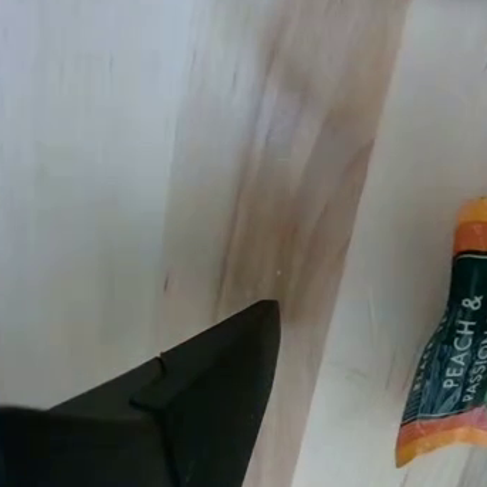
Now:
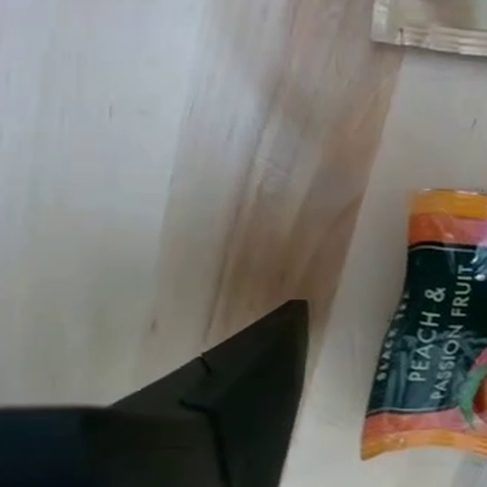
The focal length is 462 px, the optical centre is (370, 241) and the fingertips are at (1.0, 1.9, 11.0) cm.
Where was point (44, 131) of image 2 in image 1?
[44, 89]
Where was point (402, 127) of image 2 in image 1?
[413, 67]
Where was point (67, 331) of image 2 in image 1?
[81, 300]
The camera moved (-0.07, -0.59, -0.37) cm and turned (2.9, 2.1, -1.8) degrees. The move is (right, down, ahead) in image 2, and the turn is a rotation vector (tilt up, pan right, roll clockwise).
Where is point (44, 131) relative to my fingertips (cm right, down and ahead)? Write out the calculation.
Match in image 1: (44, 89)
Lens distortion: small
With the camera's turn undone = (44, 89) rotated by (-2.9, -2.1, 1.8) degrees = (28, 100)
Shift in y = 100 - 131 = -31 px
Pixels from centre = 100 - 241 = -141 px
Depth = (focal length × move down - pixels from centre × move ahead) / shift = (462 × (-0.59) - (-141) × (-0.37)) / (-31) = (-272.58 - 52.17) / (-31) = -324.75 / (-31) = 10.5 cm
Right of the camera = (x - centre x) × depth / focal length = (44 - 370) × 10.5 / 462 = -7.4 cm
Down from the camera = (y - centre y) × depth / focal length = (131 - 241) × 10.5 / 462 = -2.5 cm
Offset = (right, down, depth) - fingertips = (-7.4, -2.5, 10.5) - (1.0, 1.9, 11.0) = (-8.4, -4.4, -0.5) cm
Between the fingers? no
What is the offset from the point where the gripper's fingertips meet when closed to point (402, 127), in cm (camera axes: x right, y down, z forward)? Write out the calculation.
Match in image 1: (413, 67)
Lens distortion: small
With the camera's turn undone = (413, 67) rotated by (-2.9, -2.1, 1.8) degrees = (400, 95)
Shift in y = 95 - 127 = -32 px
Pixels from centre = 95 - 241 = -146 px
Depth = (focal length × move down - pixels from centre × move ahead) / shift = (462 × (-0.59) - (-146) × (-0.37)) / (-32) = (-272.58 - 54.02) / (-32) = -326.6 / (-32) = 10.2 cm
Right of the camera = (x - centre x) × depth / focal length = (402 - 370) × 10.2 / 462 = 0.7 cm
Down from the camera = (y - centre y) × depth / focal length = (127 - 241) × 10.2 / 462 = -2.5 cm
Offset = (right, down, depth) - fingertips = (0.7, -2.5, 10.2) - (1.0, 1.9, 11.0) = (-0.3, -4.4, -0.8) cm
Between the fingers? no
